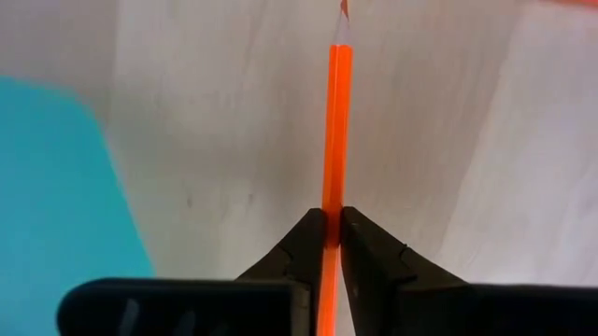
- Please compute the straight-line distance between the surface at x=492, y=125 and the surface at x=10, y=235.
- 20.7 centimetres.
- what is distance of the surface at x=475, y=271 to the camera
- 13.8 centimetres.
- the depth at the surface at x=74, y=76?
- 11.4 centimetres.
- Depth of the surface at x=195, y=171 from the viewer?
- 12.3 centimetres.
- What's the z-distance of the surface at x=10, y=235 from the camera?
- 12.7 centimetres.
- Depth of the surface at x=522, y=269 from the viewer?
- 13.8 centimetres.
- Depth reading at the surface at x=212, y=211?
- 12.7 centimetres.
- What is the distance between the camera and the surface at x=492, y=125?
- 12.4 centimetres.
